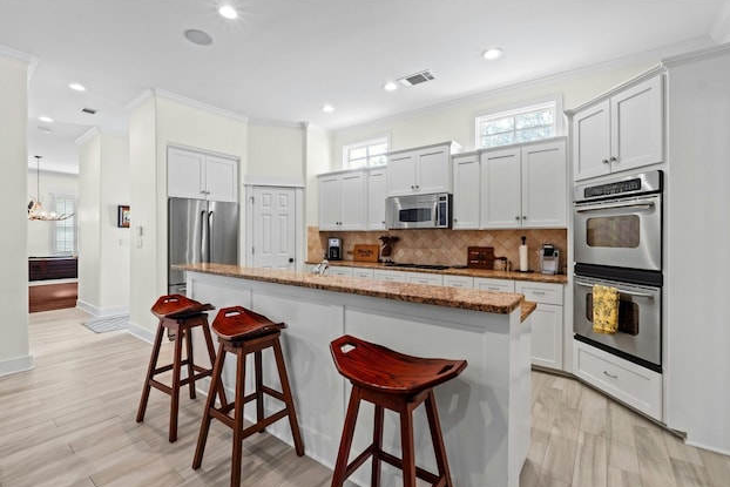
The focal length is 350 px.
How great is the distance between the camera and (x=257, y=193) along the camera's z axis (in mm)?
5074

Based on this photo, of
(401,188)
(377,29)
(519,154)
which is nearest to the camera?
(377,29)

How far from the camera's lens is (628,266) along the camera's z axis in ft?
8.42

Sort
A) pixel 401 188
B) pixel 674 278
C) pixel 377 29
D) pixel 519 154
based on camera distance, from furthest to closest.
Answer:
1. pixel 401 188
2. pixel 519 154
3. pixel 377 29
4. pixel 674 278

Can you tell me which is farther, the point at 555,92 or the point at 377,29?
the point at 555,92

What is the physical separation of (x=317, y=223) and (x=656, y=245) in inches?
165

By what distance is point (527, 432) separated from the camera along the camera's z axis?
6.61 feet

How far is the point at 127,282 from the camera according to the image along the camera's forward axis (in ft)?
19.3

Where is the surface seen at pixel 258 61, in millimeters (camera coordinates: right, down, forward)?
(-1052, -1803, 3472)

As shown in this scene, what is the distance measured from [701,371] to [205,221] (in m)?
4.94

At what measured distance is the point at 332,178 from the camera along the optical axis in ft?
17.4

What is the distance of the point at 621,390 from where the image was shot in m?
2.63

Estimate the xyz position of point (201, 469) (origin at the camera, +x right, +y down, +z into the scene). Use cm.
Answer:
(-91, 126, 192)

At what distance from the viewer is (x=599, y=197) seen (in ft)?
9.16

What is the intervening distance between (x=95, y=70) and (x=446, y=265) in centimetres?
442

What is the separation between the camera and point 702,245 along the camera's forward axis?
2.17m

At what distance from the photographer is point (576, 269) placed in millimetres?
3052

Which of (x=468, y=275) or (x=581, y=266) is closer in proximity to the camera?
(x=581, y=266)

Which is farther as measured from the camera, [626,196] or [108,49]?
[108,49]

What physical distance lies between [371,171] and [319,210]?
1104 millimetres

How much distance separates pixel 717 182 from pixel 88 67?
5315 mm

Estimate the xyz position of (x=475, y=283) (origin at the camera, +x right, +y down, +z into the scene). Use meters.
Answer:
(1.16, 0.42, 3.64)

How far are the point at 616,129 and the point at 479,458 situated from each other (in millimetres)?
2598
